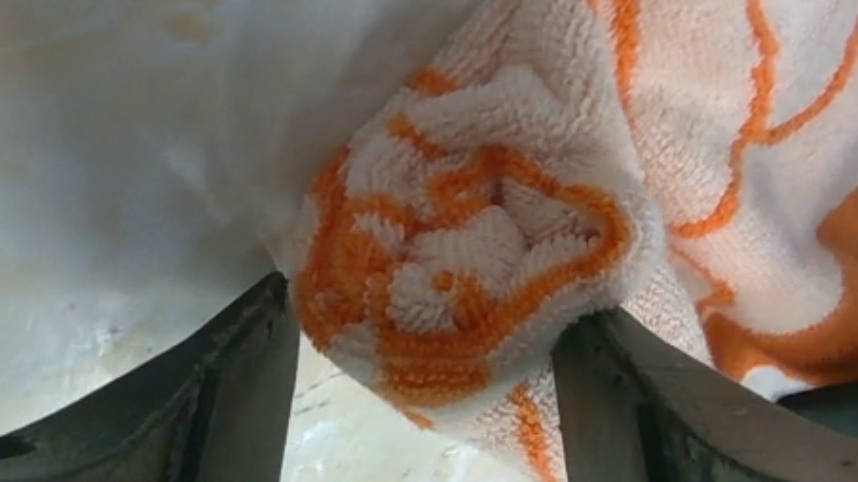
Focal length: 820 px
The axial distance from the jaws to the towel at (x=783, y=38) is 0.045 m.
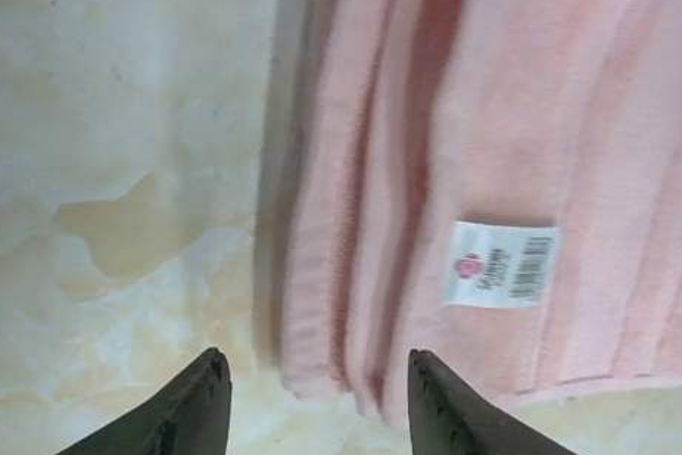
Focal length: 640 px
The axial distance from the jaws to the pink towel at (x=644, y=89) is 0.114 m.
